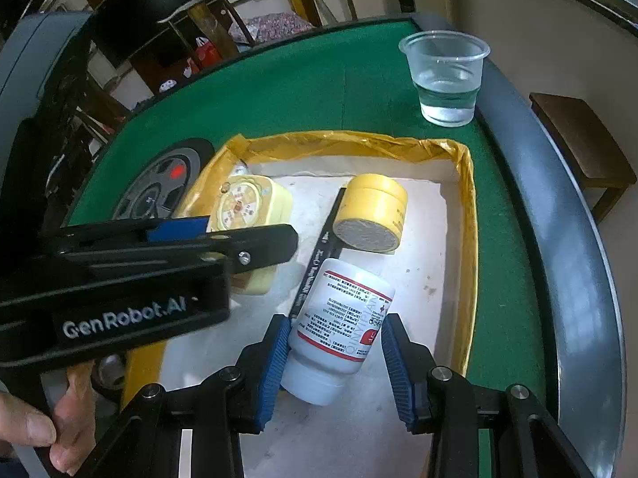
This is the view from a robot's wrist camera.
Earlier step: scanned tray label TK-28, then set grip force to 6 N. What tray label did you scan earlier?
The tray label you scanned was TK-28.
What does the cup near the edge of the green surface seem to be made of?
Clear plastic
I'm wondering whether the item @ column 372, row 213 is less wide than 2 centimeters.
no
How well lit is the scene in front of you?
Fairly well lit
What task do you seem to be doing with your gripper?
Picking up or placing a bottle
